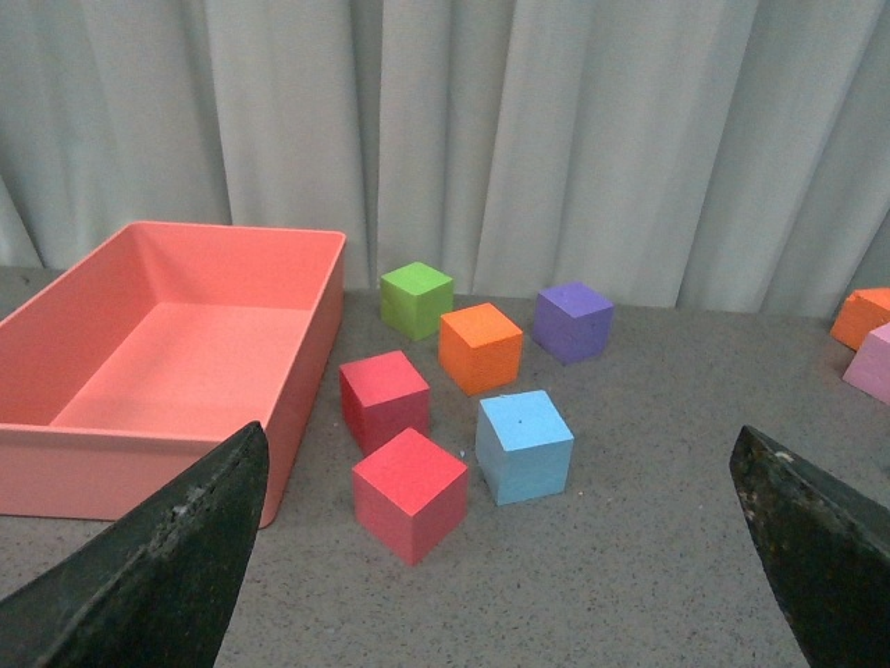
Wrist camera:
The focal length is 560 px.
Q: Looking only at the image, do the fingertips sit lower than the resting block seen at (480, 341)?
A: yes
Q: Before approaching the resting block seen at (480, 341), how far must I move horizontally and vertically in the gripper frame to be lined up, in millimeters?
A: right: 25 mm, down: 196 mm
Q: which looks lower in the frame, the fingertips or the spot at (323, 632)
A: the spot at (323, 632)
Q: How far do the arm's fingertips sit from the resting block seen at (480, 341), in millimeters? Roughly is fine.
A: 426 mm
